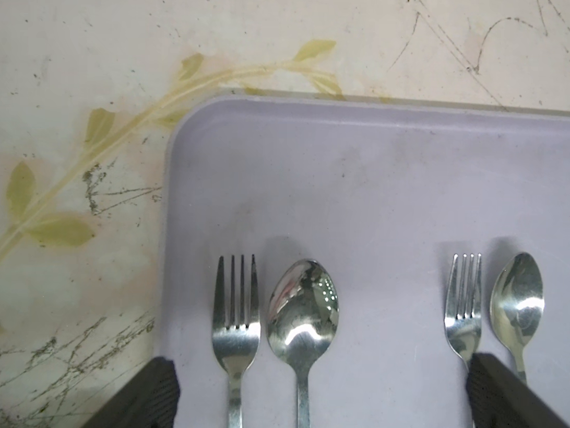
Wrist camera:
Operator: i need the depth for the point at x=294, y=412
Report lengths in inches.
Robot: I'd say 7.5 inches.
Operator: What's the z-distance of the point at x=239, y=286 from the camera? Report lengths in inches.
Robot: About 7.4 inches from the camera.
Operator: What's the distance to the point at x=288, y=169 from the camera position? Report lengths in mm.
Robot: It's about 201 millimetres away.
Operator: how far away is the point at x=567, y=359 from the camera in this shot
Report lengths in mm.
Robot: Its depth is about 209 millimetres.
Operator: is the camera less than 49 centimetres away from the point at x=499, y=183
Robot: yes
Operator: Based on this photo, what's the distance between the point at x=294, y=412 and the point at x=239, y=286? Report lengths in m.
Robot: My estimate is 0.066 metres.
